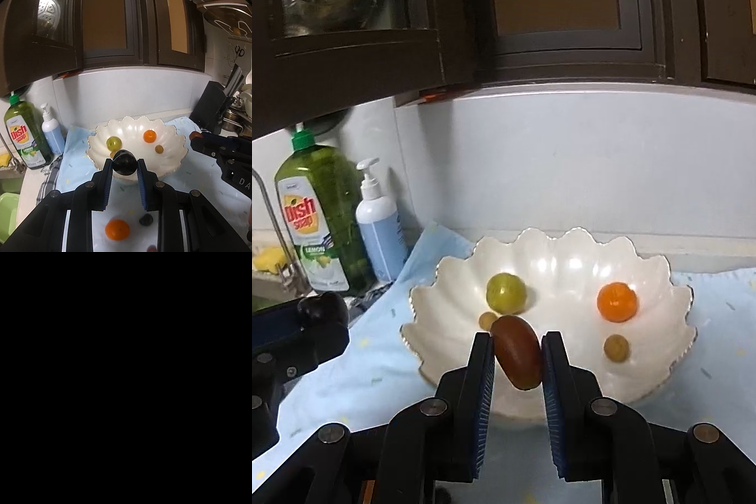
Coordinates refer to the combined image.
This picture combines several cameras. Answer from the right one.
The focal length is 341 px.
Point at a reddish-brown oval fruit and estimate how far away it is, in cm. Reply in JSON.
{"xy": [519, 359], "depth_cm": 11.2}
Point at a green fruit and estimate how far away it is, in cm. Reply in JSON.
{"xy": [506, 291], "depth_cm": 37.2}
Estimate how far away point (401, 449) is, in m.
0.063
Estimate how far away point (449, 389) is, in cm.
8.9
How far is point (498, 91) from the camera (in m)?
0.398
